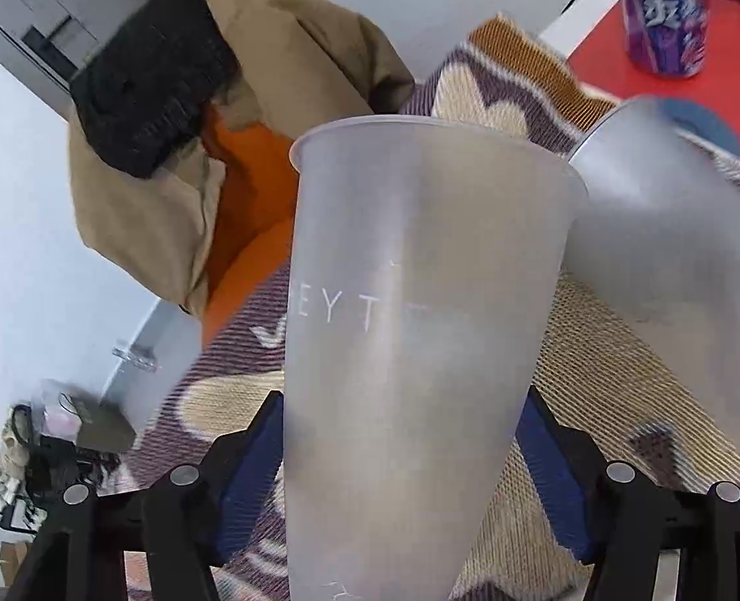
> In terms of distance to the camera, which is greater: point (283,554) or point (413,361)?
Point (283,554)
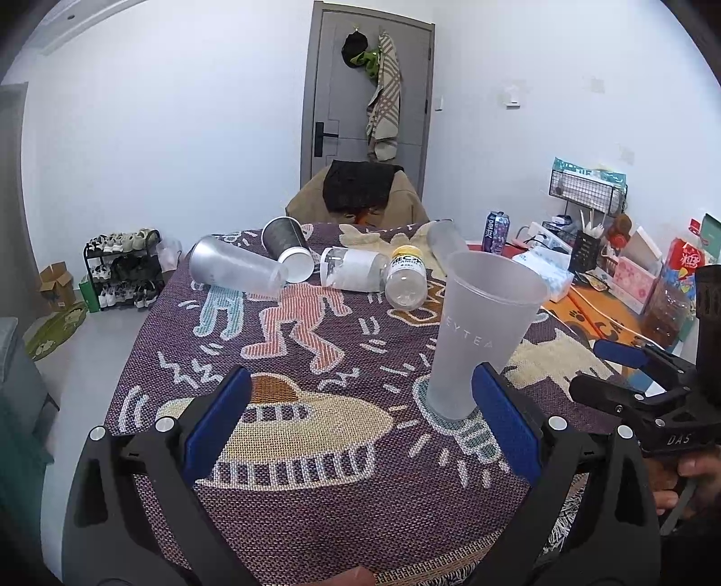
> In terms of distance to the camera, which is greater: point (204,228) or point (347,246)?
Point (204,228)
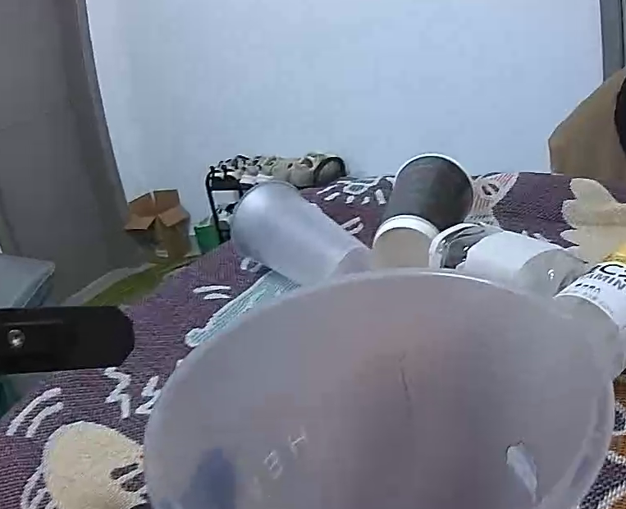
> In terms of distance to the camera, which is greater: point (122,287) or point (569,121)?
Point (122,287)
